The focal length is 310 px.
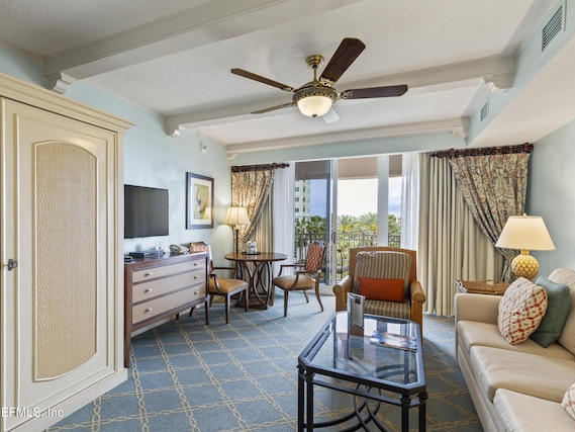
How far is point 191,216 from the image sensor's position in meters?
4.21

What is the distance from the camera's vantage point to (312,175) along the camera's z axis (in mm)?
5170

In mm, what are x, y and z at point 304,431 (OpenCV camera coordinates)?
(103, 1321, 1913)

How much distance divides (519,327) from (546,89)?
5.16 ft

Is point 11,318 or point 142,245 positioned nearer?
point 11,318

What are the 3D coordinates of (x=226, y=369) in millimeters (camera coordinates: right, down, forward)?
(-515, 1297, 2604)

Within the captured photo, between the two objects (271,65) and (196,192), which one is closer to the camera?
(271,65)

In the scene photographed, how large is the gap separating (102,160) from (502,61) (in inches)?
119

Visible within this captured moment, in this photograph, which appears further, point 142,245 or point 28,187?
point 142,245

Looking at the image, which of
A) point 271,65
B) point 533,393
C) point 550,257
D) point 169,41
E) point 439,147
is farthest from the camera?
point 439,147

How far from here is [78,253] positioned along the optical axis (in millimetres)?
2006

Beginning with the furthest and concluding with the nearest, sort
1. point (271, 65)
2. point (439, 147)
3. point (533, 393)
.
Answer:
1. point (439, 147)
2. point (271, 65)
3. point (533, 393)

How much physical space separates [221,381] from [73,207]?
1670 mm

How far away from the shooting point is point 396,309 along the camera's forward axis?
294 cm

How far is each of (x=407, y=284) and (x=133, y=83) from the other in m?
3.36

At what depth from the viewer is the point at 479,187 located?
3.84 meters

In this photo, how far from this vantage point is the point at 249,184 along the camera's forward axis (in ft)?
16.9

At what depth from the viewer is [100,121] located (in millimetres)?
2138

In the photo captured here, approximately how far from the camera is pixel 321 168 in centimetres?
513

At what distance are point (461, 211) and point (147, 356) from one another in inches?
154

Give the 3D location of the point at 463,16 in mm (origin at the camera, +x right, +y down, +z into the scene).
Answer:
(1050, -1193, 1908)

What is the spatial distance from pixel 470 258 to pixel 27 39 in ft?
15.8

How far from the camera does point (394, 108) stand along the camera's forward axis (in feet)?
11.3
